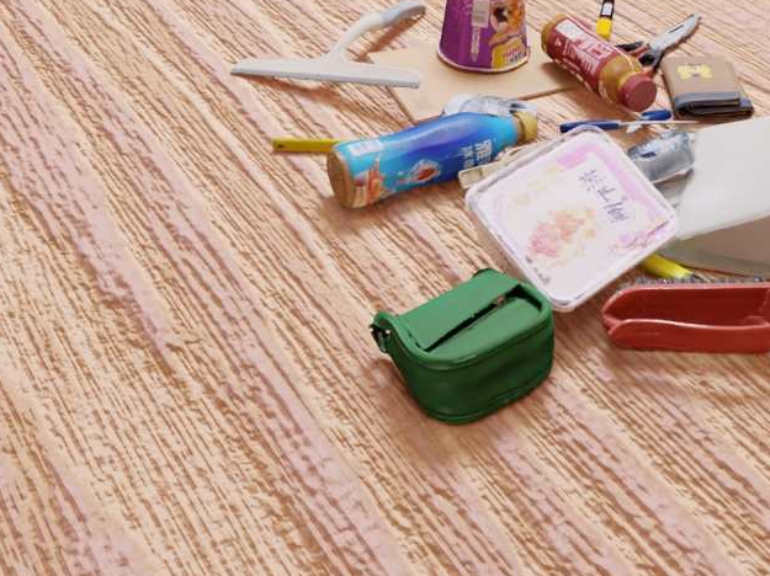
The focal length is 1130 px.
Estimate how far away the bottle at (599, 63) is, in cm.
126.0
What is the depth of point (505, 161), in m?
1.10
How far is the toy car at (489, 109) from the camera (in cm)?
121.2
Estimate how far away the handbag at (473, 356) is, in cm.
91.5
